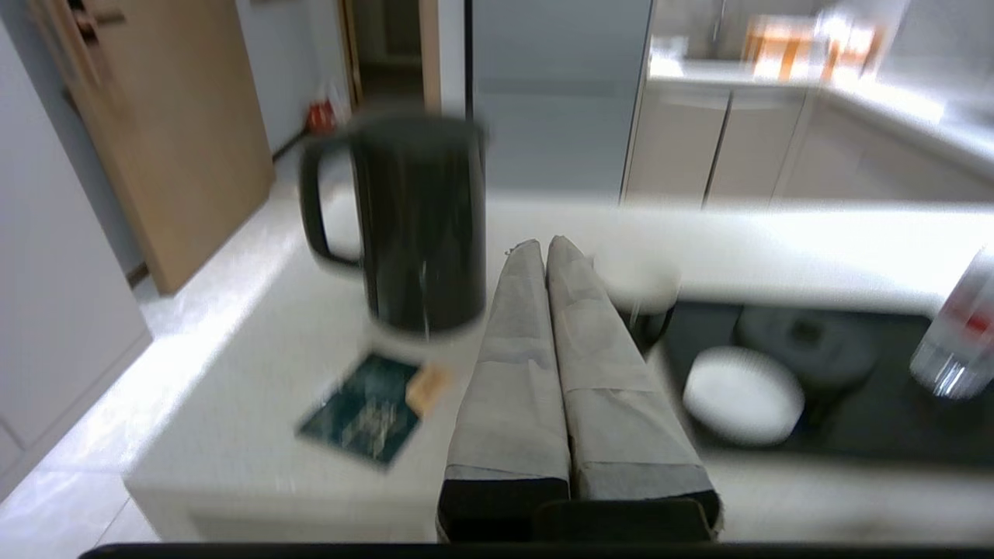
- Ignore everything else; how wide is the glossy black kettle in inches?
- Around 7.2 in
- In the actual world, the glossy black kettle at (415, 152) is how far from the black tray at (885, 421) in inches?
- Around 20.8 in
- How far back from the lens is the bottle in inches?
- Around 20.0 in
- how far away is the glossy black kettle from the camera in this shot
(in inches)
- Around 18.4 in
